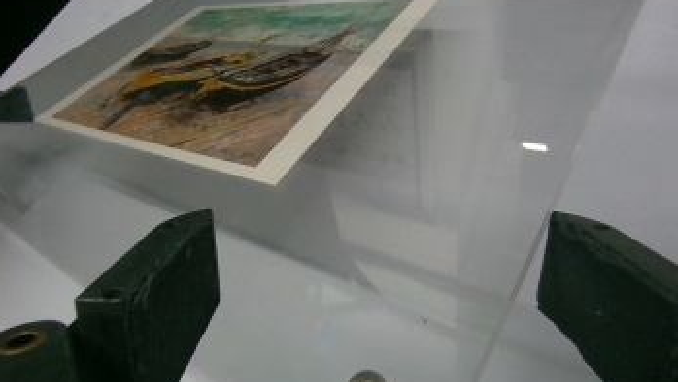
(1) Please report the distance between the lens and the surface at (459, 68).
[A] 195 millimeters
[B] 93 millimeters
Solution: A
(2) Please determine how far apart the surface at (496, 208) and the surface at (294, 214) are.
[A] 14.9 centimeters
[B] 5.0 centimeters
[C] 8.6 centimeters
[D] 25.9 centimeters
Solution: C
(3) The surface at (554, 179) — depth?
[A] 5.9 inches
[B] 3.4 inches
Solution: A
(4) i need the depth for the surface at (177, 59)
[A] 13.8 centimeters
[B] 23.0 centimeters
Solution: B
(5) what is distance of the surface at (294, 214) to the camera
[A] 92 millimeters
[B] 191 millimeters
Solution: B
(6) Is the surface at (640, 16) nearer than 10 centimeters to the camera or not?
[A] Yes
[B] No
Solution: B
